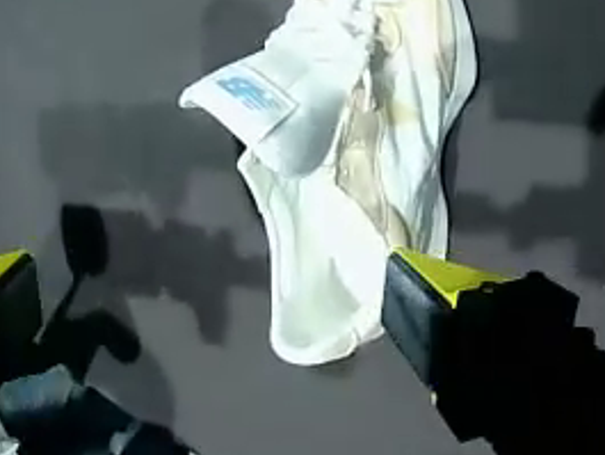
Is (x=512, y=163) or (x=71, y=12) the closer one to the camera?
(x=512, y=163)

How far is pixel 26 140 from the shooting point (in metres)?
0.641

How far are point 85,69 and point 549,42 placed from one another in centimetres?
49.6

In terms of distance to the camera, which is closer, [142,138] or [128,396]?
[142,138]

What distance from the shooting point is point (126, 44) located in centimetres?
46.1

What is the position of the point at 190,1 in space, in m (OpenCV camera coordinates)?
(-0.100, -0.205, 0.398)

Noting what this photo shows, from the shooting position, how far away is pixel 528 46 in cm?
26.2

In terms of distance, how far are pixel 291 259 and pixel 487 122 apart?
0.486 ft

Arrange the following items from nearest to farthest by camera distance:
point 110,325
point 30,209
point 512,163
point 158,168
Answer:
1. point 512,163
2. point 158,168
3. point 110,325
4. point 30,209

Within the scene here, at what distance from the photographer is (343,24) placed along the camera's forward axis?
232mm

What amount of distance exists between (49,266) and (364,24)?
24.63 inches

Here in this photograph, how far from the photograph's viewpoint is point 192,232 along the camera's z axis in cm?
46.5

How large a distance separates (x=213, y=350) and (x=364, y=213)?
30.0 centimetres

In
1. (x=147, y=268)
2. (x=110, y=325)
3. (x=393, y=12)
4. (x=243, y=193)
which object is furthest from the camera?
(x=110, y=325)

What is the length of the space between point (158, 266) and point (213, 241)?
9.4cm

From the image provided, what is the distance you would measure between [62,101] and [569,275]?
23.24 inches

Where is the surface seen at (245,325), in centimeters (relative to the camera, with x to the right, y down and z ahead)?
(-5.0, 9.4, 45.1)

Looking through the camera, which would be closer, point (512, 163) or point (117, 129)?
point (512, 163)

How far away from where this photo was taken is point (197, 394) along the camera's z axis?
519 millimetres

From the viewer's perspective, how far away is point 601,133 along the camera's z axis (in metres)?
0.251

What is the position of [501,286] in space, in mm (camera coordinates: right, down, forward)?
(38, 14, 89)

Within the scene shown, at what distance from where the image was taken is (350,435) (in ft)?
1.349

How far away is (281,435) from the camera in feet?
1.506
